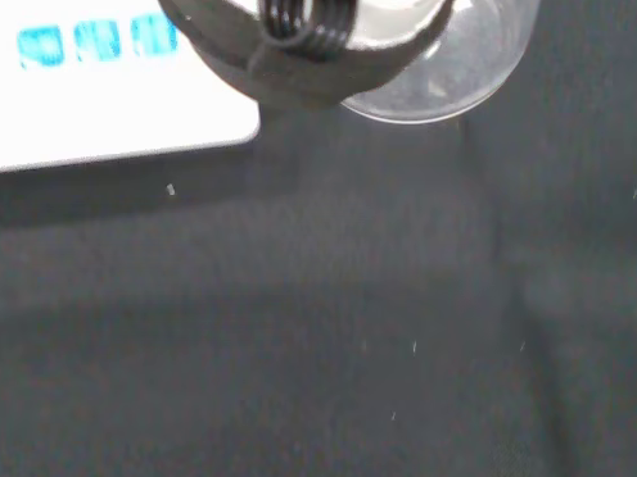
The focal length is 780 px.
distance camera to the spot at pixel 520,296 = 24 centimeters.
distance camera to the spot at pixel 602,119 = 27 centimeters.
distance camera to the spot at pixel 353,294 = 23 centimeters.
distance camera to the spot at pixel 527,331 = 23 centimeters.
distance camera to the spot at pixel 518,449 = 22 centimeters.
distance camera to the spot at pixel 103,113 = 23 centimeters.
